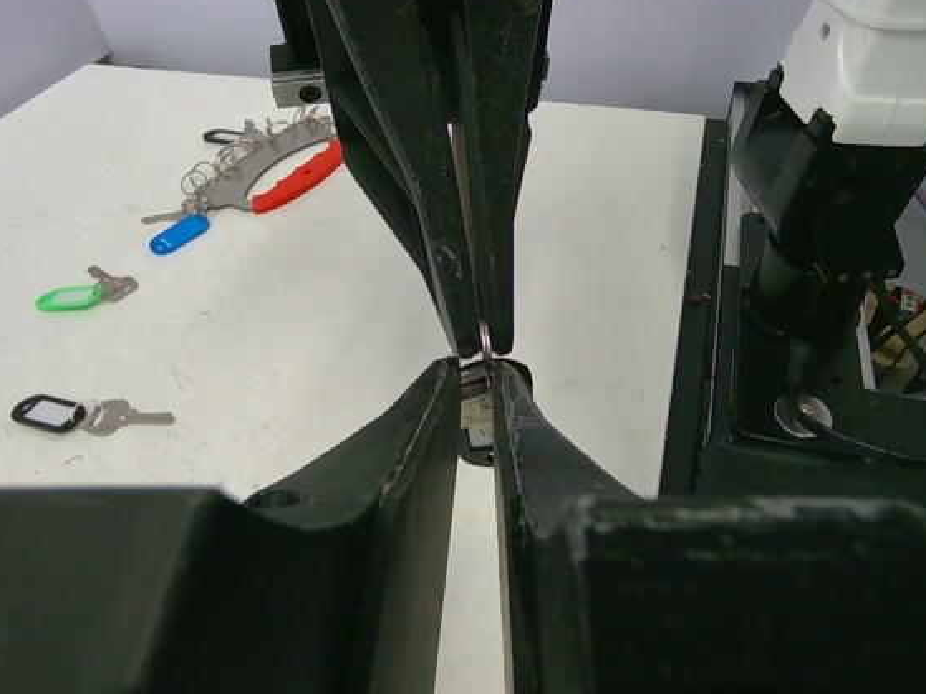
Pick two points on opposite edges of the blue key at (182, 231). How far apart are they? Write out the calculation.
Real size ~ 4.9 cm
Endpoints: (151, 251), (206, 217)
Size in the image = sqrt((206 - 151)**2 + (251 - 217)**2) = 65 px
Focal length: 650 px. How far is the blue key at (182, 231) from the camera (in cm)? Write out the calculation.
Distance = focal length * real size / size in the image = 650 * 4.9 / 65 = 49.0 cm
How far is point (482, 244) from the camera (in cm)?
14.5
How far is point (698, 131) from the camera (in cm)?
57.3
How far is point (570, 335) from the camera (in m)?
0.41
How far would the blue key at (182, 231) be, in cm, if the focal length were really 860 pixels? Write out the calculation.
Distance = focal length * real size / size in the image = 860 * 4.9 / 65 = 64.8 cm
